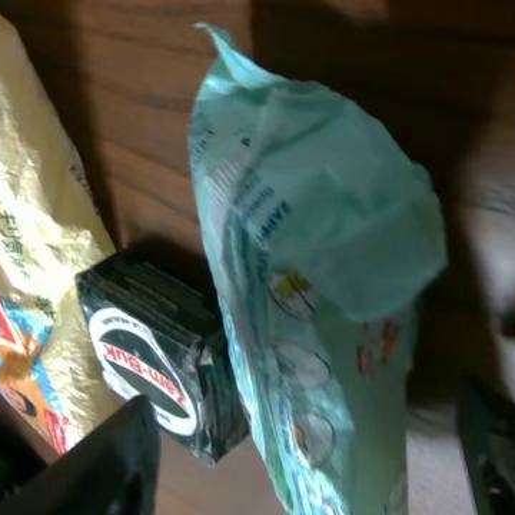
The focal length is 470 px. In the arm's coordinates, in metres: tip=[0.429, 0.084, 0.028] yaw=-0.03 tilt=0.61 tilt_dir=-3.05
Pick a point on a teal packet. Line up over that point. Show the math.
Teal packet: pixel (318, 205)
Where the gripper would land: (292, 425)
Error right in the image ~ 0.002 m
Error up in the image ~ 0.048 m
Image right, in the arm's axes = (cos(yaw), sin(yaw)) = (cos(-0.03), sin(-0.03)) = (1.000, -0.030)
Image up, in the arm's axes = (-sin(yaw), cos(yaw)) = (0.030, 1.000)
Move = error right * image right + error up * image up = 0.002 * (1.000, -0.030) + 0.048 * (0.030, 1.000) = (0.003, 0.048) m
New position = tip + move = (0.429, 0.084) + (0.003, 0.048) = (0.432, 0.132) m
Length of the move = sqrt(0.003**2 + 0.048**2) = 0.048 m
Lined up before moving (within 0.02 m)? 0.048 >= 0.02, so no
